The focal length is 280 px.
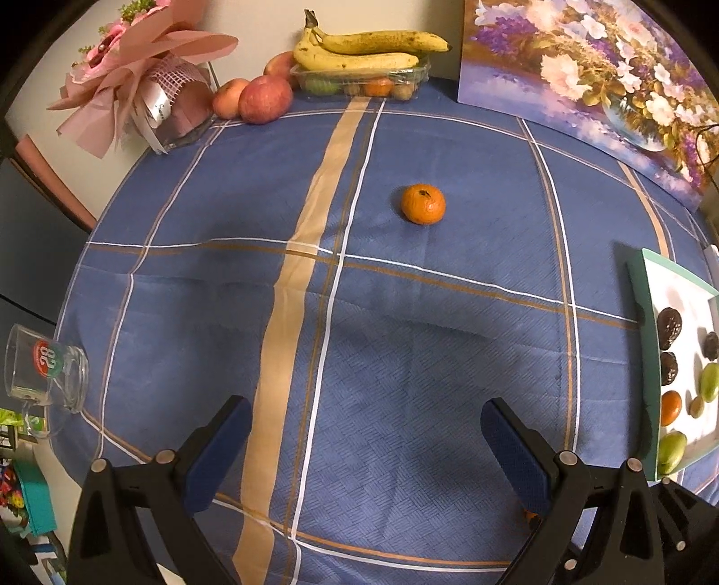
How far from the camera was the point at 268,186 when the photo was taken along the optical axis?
242mm

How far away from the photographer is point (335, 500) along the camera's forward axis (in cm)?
15.3

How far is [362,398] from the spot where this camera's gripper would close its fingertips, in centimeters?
4.9

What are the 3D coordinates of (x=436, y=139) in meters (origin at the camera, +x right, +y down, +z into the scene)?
(0.080, -0.194, 0.251)

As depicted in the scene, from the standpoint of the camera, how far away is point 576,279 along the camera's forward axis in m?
0.191

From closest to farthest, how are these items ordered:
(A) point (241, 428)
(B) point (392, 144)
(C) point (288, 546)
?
(A) point (241, 428) → (C) point (288, 546) → (B) point (392, 144)

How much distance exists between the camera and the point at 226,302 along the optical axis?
203mm

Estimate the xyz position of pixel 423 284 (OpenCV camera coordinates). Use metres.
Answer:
(0.044, -0.023, 0.198)

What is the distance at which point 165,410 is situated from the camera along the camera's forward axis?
178 millimetres

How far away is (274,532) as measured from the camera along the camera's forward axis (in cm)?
14.4

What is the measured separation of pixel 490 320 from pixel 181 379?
0.246 meters

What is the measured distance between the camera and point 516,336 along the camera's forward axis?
181 millimetres

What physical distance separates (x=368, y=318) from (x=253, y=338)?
0.284 feet

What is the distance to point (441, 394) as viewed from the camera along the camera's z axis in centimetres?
17.3

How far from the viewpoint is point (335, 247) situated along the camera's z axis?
0.695 feet

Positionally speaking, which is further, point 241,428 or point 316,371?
point 316,371

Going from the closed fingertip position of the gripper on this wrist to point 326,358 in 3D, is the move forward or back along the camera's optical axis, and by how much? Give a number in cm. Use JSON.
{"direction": "forward", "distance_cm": 5.4}

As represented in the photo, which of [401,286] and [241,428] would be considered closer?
[241,428]

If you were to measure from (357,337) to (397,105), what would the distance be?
1.017 feet

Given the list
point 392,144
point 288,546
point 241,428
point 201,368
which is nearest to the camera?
point 241,428

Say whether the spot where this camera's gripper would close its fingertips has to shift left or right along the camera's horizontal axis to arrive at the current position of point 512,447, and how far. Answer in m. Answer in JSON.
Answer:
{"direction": "right", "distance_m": 0.052}

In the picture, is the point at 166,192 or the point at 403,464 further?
the point at 166,192

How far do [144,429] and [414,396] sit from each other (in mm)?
233

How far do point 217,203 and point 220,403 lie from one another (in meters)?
0.199

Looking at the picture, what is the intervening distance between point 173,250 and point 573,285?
38.2cm

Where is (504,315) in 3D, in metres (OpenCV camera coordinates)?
(0.105, 0.000, 0.186)

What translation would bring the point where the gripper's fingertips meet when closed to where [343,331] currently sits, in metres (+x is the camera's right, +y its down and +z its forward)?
(-0.014, -0.024, 0.060)
